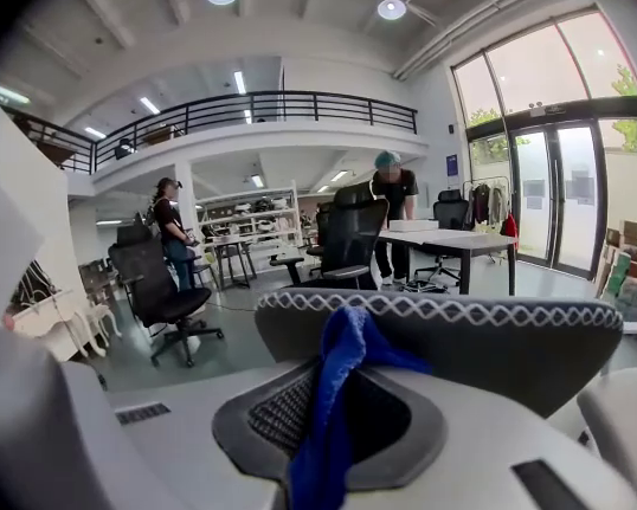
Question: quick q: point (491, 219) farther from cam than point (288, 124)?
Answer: No.

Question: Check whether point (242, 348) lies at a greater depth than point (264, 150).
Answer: No.

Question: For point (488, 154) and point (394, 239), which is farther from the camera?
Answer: Point (488, 154).

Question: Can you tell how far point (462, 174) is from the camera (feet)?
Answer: 10.0ft.

